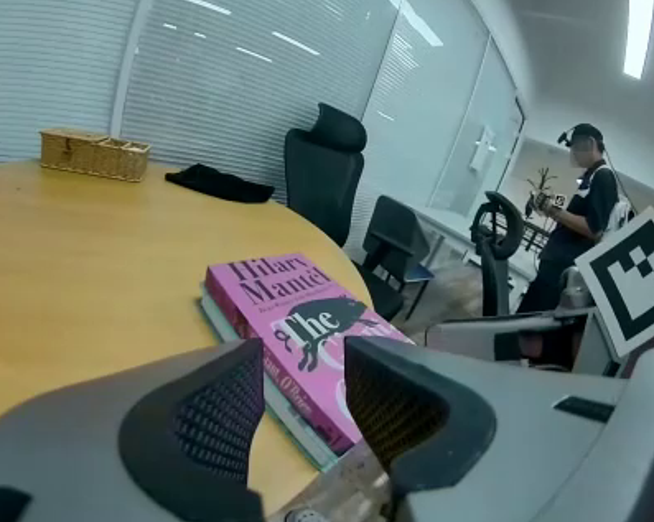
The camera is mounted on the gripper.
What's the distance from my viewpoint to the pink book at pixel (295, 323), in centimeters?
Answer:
25.5 centimeters, roughly.
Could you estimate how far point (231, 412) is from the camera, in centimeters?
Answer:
About 9.1 centimeters from the camera.
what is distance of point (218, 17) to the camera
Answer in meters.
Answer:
0.553 meters from the camera.
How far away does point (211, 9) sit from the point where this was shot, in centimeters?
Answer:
52.3 centimeters, roughly.
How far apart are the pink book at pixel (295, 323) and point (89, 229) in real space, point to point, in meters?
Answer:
About 0.379 meters apart.
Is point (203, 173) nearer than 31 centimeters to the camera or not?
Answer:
no
